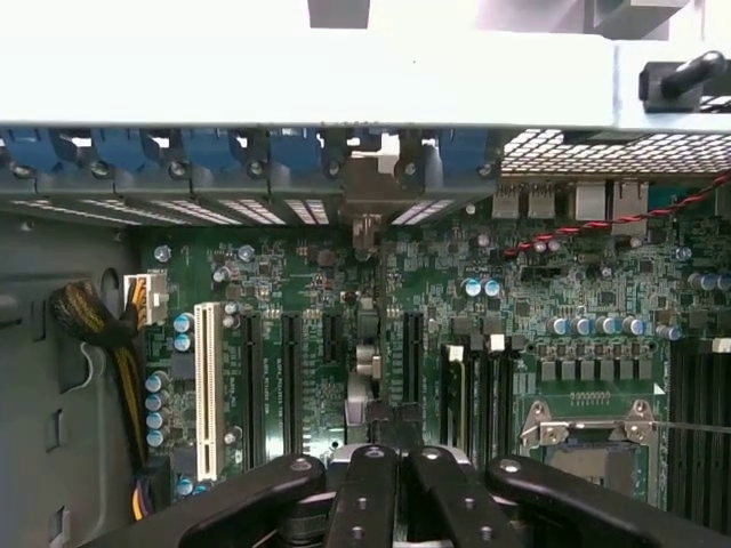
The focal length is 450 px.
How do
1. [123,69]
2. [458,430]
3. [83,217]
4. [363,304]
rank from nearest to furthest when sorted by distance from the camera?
[123,69]
[83,217]
[363,304]
[458,430]

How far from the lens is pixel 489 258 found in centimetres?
23.3

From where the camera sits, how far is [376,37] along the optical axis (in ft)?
0.253

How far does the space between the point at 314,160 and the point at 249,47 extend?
0.124 feet

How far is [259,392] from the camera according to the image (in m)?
0.227

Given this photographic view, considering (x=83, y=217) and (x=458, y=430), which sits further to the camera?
(x=458, y=430)

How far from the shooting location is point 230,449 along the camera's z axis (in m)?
0.226

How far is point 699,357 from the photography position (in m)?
0.238

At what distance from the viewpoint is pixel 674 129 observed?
0.084 metres

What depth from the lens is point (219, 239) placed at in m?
0.226

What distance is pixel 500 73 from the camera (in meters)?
0.080

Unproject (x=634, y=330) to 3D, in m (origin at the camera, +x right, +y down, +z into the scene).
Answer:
(0.139, 0.026, 0.229)

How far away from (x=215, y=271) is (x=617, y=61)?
191mm

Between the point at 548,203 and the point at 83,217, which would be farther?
the point at 548,203

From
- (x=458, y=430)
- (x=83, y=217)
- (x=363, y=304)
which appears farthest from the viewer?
(x=458, y=430)

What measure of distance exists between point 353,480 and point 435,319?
5.78 inches

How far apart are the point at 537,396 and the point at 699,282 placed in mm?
105

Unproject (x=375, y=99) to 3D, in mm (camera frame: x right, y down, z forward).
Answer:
(2, -31, 78)

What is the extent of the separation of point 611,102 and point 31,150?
0.126m

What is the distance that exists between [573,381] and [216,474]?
18.8 centimetres

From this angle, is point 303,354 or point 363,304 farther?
point 303,354

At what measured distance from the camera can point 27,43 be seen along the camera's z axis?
7.3 cm

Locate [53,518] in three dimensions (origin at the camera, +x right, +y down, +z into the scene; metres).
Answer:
(-0.118, 0.091, 0.168)
